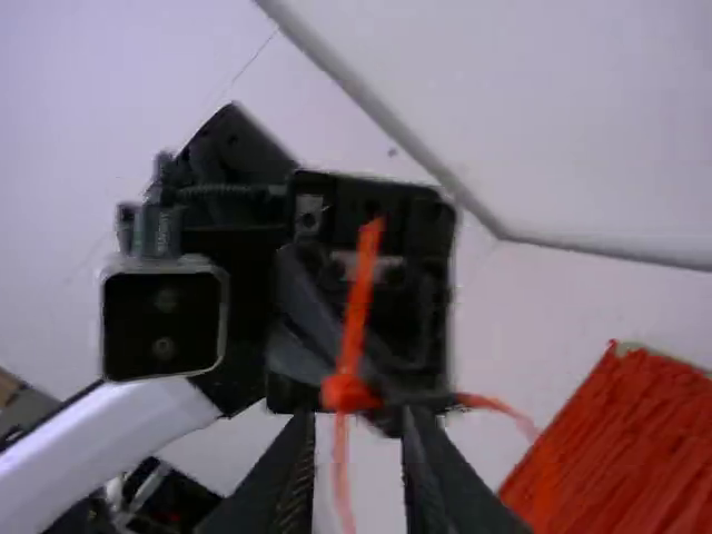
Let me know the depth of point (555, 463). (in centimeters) Approx. 49.8 centimeters
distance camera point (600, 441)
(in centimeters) Approx. 47.4 centimeters
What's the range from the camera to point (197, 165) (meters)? Approx. 0.220 meters
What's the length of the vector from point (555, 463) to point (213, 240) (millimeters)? Approx. 494 millimeters
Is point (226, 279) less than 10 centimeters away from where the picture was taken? No
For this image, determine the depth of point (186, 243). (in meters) Approx. 0.163 meters
